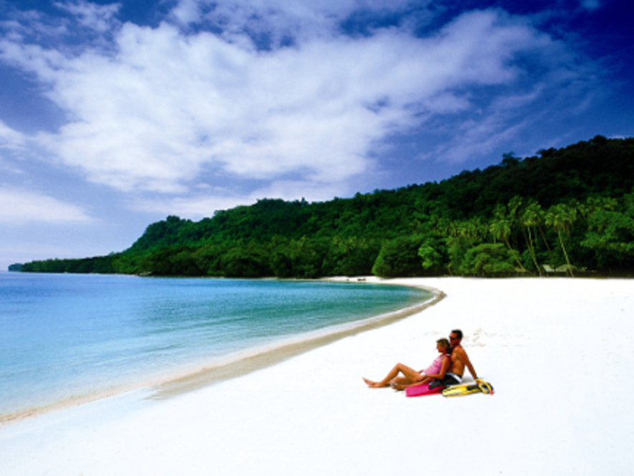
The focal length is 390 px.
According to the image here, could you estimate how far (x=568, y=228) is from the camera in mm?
48132

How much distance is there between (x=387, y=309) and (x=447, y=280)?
3438cm

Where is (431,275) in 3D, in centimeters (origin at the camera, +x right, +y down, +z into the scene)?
(2095, 698, 7158)

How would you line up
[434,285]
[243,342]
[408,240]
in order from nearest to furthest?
[243,342], [434,285], [408,240]

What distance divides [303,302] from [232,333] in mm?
15812

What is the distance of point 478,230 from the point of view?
214ft

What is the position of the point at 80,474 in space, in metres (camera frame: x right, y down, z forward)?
(-2.73, 2.73, 4.36)

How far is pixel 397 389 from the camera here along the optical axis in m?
6.63

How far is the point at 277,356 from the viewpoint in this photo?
1119cm

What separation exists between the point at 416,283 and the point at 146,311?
42728 millimetres

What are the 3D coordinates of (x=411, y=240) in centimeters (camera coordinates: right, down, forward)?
(1765, 50, 7260)

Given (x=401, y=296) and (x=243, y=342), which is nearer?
(x=243, y=342)

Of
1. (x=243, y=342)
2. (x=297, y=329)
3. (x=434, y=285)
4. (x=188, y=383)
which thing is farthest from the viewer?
(x=434, y=285)

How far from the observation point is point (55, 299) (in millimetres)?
40249

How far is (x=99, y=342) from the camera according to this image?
15364 millimetres

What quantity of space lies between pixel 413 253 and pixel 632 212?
3492 cm

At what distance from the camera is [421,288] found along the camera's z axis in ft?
157

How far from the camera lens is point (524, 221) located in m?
51.0

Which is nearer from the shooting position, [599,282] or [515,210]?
[599,282]

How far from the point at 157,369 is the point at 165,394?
9.79 feet

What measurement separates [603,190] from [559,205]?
2749cm

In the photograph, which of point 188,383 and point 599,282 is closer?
point 188,383

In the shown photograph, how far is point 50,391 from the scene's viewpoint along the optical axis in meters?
8.96
